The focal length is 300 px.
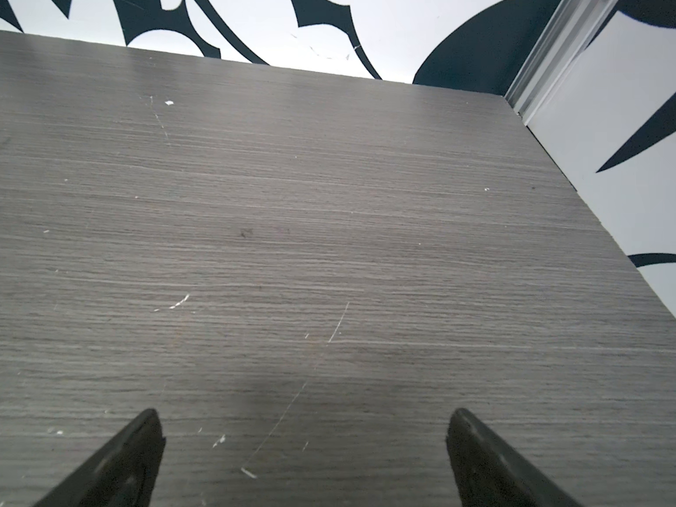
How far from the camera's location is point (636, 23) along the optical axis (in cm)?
33.7

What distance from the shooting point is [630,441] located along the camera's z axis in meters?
0.173

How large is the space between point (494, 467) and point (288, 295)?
0.128 meters

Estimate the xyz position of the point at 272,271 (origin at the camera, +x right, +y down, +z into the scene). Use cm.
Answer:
(-4.4, 1.1, 18.8)

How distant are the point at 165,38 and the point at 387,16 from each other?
28.3 centimetres

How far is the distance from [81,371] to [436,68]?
0.483 meters

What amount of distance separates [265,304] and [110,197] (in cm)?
13.9

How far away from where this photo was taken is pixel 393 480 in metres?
0.136

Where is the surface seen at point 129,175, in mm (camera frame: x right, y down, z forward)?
(-162, -56, 213)

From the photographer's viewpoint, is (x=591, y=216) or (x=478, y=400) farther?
(x=591, y=216)

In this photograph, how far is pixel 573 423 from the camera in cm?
17.2

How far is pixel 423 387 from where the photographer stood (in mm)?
165

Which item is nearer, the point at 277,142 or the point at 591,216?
the point at 277,142

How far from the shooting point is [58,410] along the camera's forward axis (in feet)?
0.399

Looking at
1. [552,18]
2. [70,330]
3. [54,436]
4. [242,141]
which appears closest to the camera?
[54,436]

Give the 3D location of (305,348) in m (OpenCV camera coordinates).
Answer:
(-0.019, 0.050, 0.164)

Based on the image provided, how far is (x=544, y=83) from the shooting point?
0.420 meters

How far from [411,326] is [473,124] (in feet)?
0.961

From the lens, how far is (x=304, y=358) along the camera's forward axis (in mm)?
160

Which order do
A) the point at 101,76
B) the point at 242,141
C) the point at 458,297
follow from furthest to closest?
the point at 101,76 → the point at 242,141 → the point at 458,297

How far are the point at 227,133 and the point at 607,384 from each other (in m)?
0.328

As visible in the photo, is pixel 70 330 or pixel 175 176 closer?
pixel 70 330

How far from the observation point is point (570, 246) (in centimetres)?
26.7
